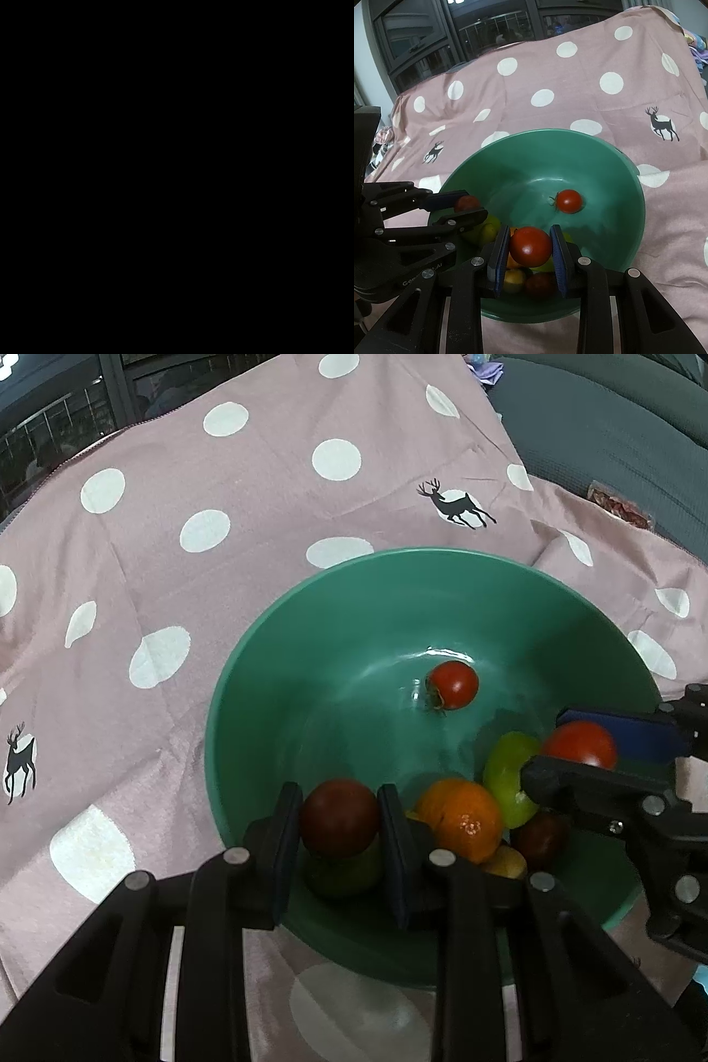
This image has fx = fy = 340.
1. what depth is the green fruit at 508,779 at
Approx. 0.145m.
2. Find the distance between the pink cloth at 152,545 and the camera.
Approx. 0.332m.
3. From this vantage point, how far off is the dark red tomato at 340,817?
Approx. 0.103m.
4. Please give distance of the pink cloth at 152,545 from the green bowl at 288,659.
Approx. 0.330m.
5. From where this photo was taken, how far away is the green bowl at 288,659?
Approx. 0.170m.
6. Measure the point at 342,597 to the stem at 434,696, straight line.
Approx. 0.078m.
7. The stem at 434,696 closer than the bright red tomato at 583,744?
No.
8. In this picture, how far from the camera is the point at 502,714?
Approx. 0.196m.
